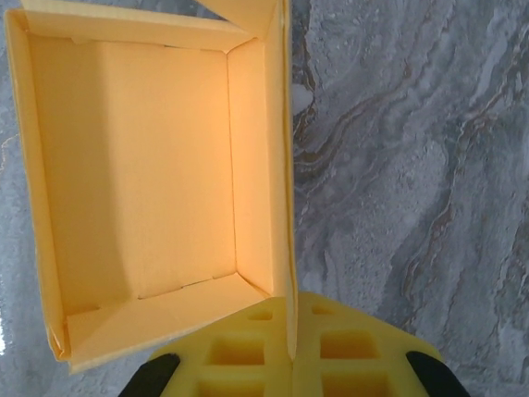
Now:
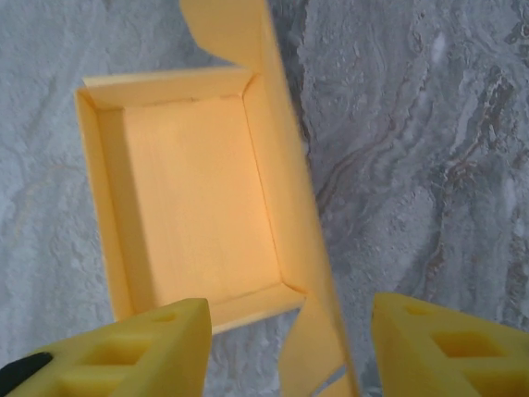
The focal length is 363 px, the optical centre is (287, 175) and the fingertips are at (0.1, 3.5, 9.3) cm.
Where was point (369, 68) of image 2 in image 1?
[386, 3]
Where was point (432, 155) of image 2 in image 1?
[449, 106]
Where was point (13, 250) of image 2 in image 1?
out of view
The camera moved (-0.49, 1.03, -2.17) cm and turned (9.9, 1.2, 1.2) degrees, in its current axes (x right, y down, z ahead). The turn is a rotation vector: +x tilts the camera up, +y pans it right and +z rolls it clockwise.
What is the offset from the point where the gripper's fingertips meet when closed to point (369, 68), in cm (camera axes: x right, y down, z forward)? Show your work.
Same point in image 1: (386, 3)
Lens distortion: small
With the camera's turn undone = (386, 3) rotated by (-9.9, -1.2, -1.2) degrees = (369, 74)
Parallax in y = 74 − 68 = 6 px, too small to triangulate
Estimated depth ≈ 30.9 cm
Right of the camera ≈ 7.1 cm
Down from the camera ≈ -9.2 cm
From the fingertips = (right, down, depth) − fingertips = (7.1, -9.2, 30.9) − (0.1, 3.5, 9.3) = (7.0, -12.7, 21.6) cm
If I closed now, would that point be between the fingertips? no
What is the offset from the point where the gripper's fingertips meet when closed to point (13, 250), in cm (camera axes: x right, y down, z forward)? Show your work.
Same point in image 1: out of view, so can't triangulate
Estimated depth ≈ 20.8 cm
Right of the camera ≈ -15.9 cm
Down from the camera ≈ 4.4 cm
From the fingertips = (right, down, depth) − fingertips = (-15.9, 4.4, 20.8) − (0.1, 3.5, 9.3) = (-16.0, 0.9, 11.5) cm
If I closed now, would that point be between the fingertips? no
